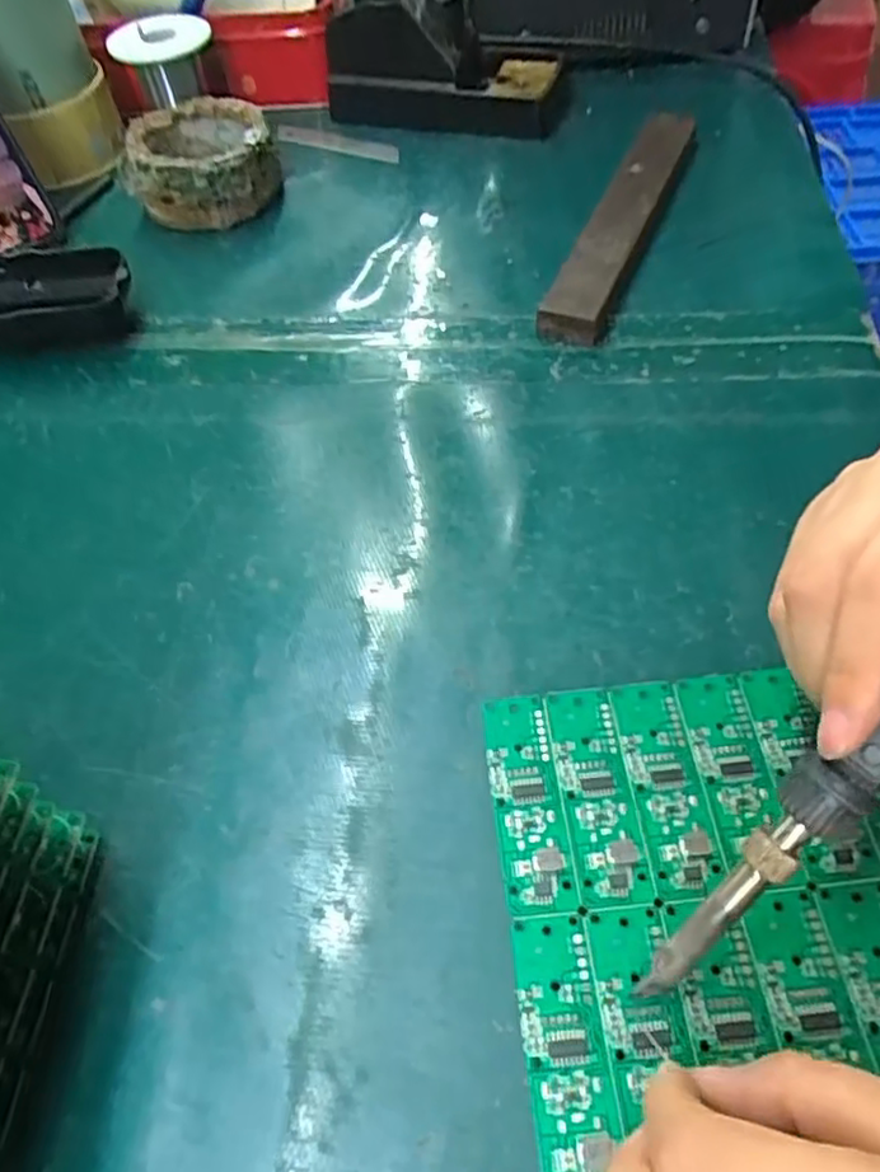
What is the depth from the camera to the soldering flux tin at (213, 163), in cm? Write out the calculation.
Opposite edges: (122, 165), (281, 165)
Actual span parallel to the image plane ≈ 9.7 cm
Span in pixels = 281 - 122 = 159 px
Focal length ≈ 780 px
Depth = focal length * actual span / span in pixels = 780 * 9.7 / 159 = 47.6 cm
